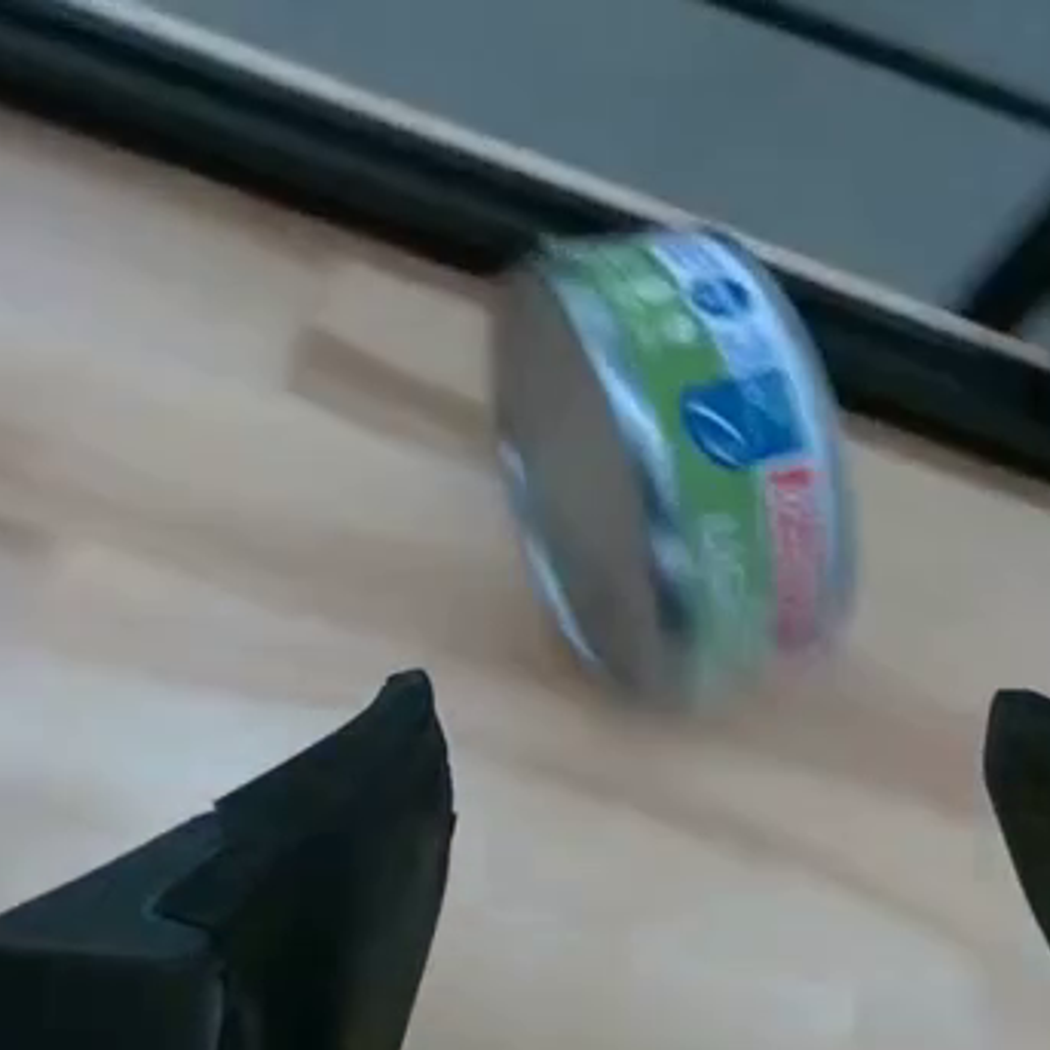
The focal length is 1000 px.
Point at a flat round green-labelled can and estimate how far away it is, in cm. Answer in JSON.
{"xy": [678, 460], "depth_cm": 14.6}
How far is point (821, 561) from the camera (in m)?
0.16
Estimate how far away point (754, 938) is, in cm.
19.8
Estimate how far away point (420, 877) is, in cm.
9.0
